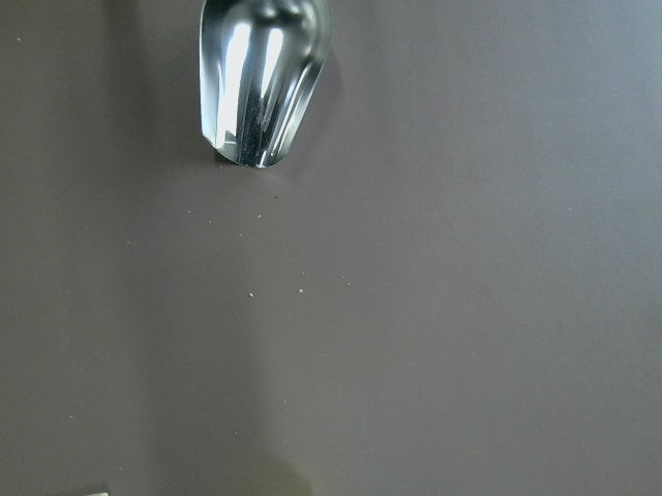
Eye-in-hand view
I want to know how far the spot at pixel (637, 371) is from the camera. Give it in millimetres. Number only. 371
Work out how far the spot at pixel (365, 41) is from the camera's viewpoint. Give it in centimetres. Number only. 38.3
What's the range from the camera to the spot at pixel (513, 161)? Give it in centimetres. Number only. 37.8
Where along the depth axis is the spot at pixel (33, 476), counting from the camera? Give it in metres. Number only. 0.376
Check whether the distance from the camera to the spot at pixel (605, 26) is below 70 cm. yes
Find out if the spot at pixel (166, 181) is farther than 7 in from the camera yes
